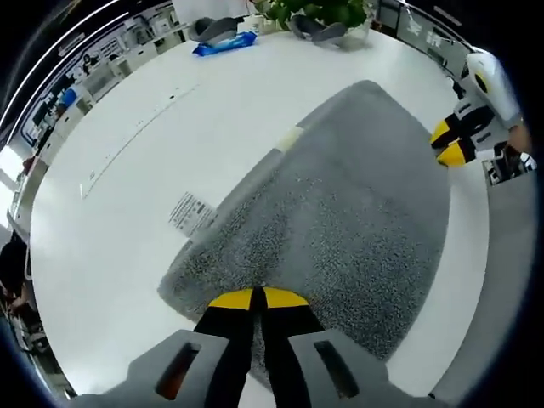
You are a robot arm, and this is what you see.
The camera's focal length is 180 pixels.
* **grey towel position in the image:** (340, 212)
* **the white round table located at (127, 212) to the surface at (271, 201) dist (cm):** 17
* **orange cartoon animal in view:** 0.
* **pixel of the white label:** (190, 212)
